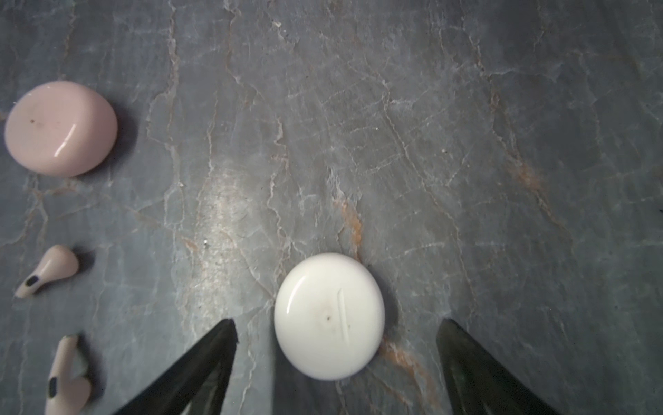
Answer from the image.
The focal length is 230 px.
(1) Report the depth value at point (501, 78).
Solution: About 14.0 centimetres from the camera.
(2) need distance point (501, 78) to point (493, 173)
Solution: About 5.7 centimetres.
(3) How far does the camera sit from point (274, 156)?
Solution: 13.4 centimetres.
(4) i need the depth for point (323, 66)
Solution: I'd estimate 14.4 centimetres.
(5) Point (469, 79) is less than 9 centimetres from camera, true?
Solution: No
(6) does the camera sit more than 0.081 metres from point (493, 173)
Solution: Yes
